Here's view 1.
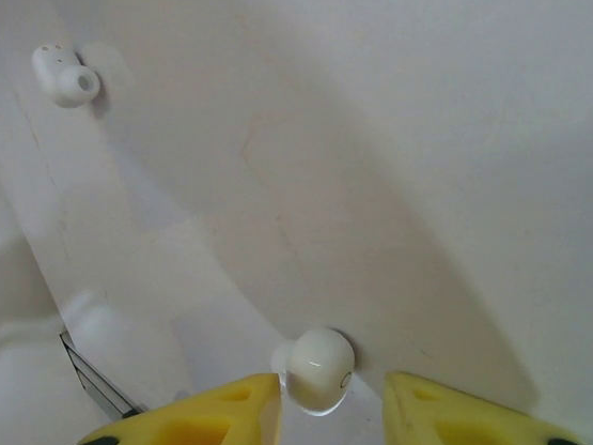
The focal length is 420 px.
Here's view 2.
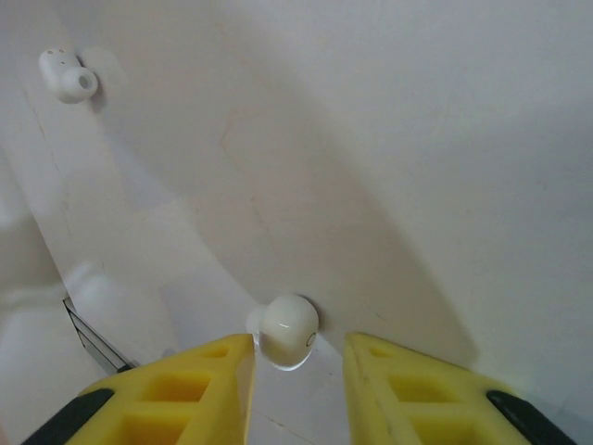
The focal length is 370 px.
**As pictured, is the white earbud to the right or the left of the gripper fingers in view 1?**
left

